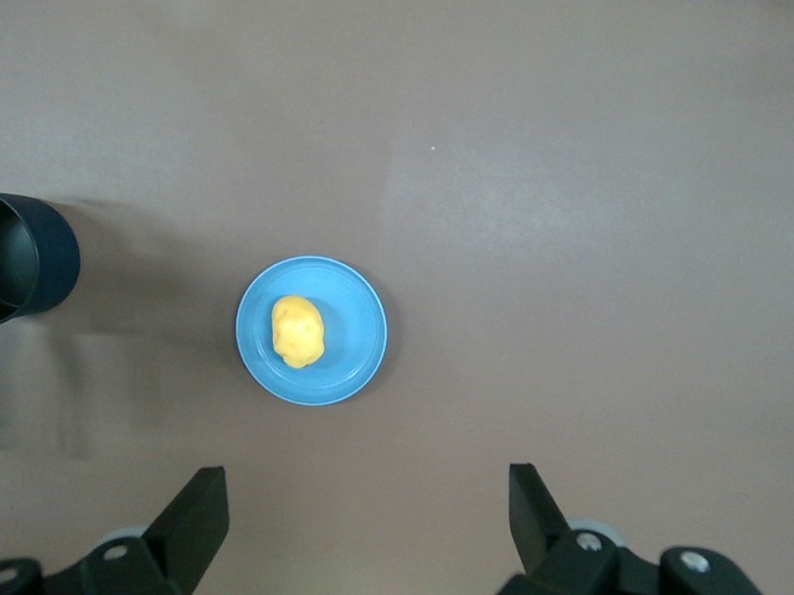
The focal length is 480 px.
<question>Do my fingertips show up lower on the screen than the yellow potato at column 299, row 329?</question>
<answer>Yes</answer>
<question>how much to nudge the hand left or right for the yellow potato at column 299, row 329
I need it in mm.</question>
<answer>Left: 108 millimetres</answer>
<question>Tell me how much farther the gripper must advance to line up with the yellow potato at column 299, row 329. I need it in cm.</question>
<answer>42.5 centimetres</answer>
